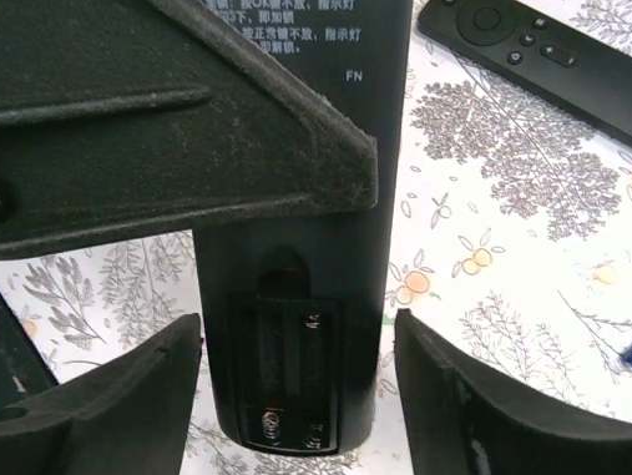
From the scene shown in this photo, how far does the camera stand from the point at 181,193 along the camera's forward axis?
0.307ft

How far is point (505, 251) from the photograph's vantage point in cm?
25.9

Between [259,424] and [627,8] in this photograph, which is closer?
[259,424]

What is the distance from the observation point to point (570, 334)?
24.5cm

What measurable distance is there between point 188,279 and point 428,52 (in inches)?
7.56

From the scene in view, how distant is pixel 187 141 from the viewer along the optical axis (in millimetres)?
90

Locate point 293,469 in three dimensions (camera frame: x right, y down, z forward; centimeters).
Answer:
(-1.2, 12.2, 25.1)

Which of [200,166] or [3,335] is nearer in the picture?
[200,166]

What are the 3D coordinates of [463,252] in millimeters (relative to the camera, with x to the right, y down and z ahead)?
(78, 8, 262)

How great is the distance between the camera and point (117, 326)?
0.933ft

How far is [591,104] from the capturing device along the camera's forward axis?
10.15 inches

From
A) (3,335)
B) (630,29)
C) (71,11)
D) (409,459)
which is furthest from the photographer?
(3,335)

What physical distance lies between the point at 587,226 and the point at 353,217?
7.93 inches

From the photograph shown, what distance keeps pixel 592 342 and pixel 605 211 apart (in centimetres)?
6.8

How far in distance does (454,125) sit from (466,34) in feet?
0.163

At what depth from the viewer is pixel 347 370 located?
0.396 feet

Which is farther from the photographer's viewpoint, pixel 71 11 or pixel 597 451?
pixel 71 11

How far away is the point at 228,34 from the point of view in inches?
3.24

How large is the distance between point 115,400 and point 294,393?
0.172 feet

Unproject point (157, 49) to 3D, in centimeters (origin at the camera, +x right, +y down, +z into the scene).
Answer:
(-2.7, -3.2, 8.3)

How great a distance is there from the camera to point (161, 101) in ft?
0.279

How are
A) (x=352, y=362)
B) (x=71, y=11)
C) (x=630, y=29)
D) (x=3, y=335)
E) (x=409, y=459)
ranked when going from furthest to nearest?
(x=3, y=335)
(x=630, y=29)
(x=409, y=459)
(x=352, y=362)
(x=71, y=11)

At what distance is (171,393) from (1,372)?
243mm
